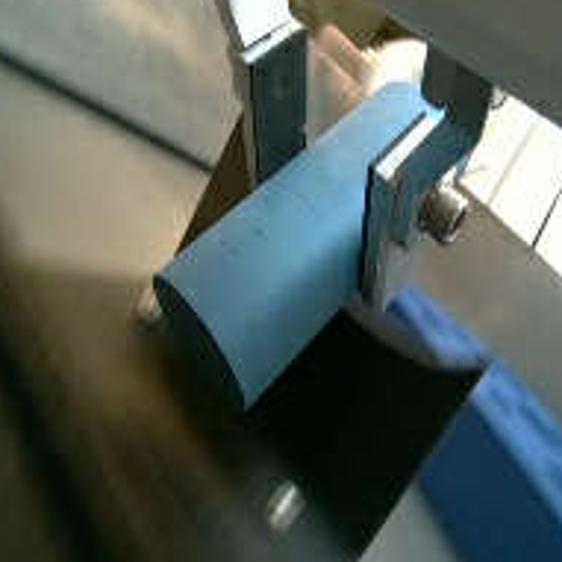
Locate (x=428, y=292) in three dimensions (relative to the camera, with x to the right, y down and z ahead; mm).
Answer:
(184, 11, 563)

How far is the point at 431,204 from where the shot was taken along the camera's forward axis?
10.9cm

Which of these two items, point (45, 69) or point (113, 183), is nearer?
point (113, 183)

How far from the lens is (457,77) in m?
0.101

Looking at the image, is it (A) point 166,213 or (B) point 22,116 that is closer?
(B) point 22,116

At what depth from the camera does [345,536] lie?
15.2 centimetres

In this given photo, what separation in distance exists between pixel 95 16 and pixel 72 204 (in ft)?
0.558

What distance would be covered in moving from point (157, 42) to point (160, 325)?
270mm

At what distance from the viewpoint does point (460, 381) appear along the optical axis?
13.7cm

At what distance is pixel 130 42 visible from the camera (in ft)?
1.195

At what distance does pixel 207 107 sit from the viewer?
0.437m

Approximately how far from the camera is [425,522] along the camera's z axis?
223 mm

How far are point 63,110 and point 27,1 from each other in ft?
0.173

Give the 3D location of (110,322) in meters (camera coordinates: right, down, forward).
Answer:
(-0.058, 0.011, 0.159)

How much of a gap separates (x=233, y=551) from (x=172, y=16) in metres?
0.374

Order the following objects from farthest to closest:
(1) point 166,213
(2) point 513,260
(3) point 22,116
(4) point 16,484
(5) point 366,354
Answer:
(2) point 513,260 > (1) point 166,213 > (3) point 22,116 > (5) point 366,354 > (4) point 16,484

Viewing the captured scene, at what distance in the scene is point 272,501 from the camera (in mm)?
138

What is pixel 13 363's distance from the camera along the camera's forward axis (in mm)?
128

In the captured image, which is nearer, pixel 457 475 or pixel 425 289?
pixel 457 475

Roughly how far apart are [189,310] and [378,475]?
76 mm

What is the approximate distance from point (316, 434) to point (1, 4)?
0.268m

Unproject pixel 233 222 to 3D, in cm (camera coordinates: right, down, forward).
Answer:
(-1.3, -1.2, 12.8)

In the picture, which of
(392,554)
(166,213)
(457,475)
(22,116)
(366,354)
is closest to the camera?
(366,354)
